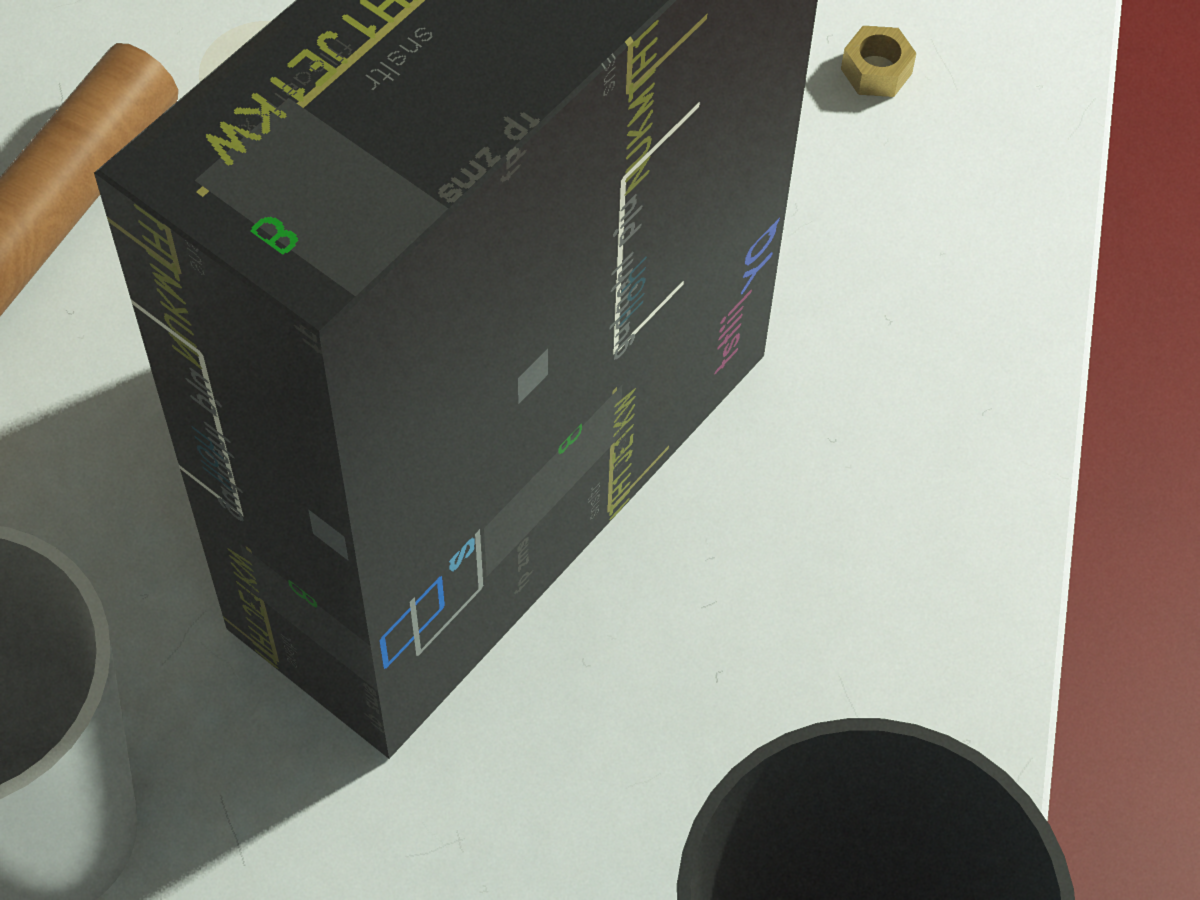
the box at 448,305 vs the nut at 880,46 closest: The box
more remote of the spot at pixel 679,128 and the spot at pixel 601,799: The spot at pixel 601,799
depth of the spot at pixel 276,590: 0.54 meters
